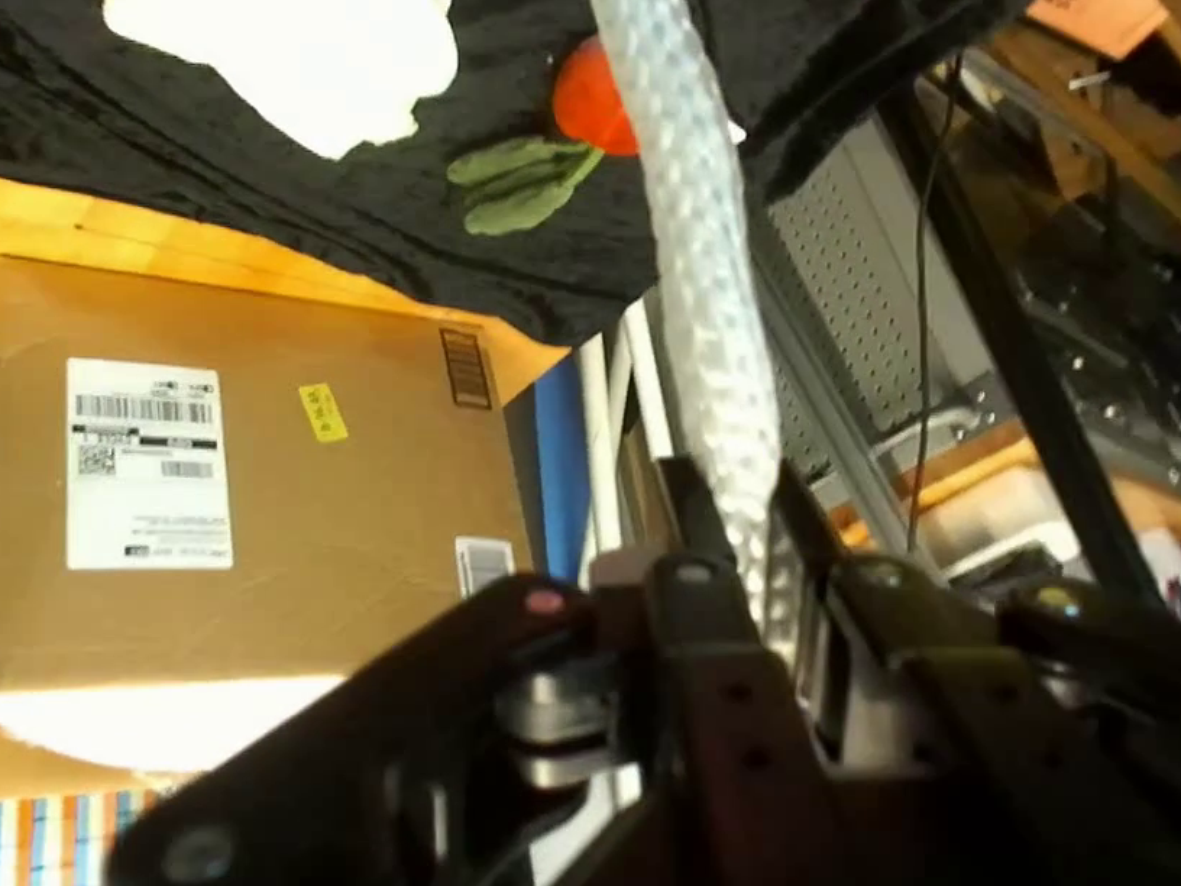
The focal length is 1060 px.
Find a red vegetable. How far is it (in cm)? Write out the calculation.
Position in the image: (585, 99)
Edge pixels: (570, 56), (603, 152)
Span in pixels = √((603 - 570)² + (152 - 56)²) = 102 px
Physical span ≈ 6.2 cm
Depth = focal length · physical span / span in pixels = 1060 · 6.2 / 102 = 64.4 cm
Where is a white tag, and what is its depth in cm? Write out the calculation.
Position in the image: (148, 478)
Edge pixels: (67, 464), (225, 464)
Span in pixels = 225 - 67 = 158 px
Physical span ≈ 10.2 cm
Depth = focal length · physical span / span in pixels = 1060 · 10.2 / 158 = 68.4 cm
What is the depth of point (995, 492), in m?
1.33
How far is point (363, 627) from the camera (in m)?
0.74
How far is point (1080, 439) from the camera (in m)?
0.59
